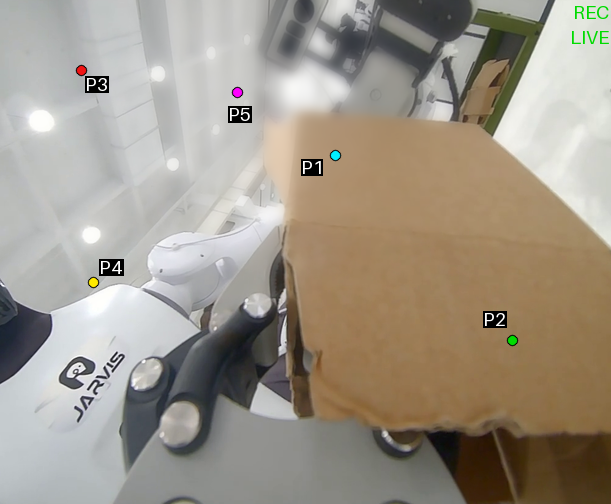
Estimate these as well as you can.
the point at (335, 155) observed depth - 0.09 meters
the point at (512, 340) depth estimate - 0.06 meters
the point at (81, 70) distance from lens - 3.59 meters
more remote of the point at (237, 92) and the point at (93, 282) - the point at (237, 92)
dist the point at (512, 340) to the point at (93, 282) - 5.59 meters
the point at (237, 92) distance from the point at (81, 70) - 3.22 meters
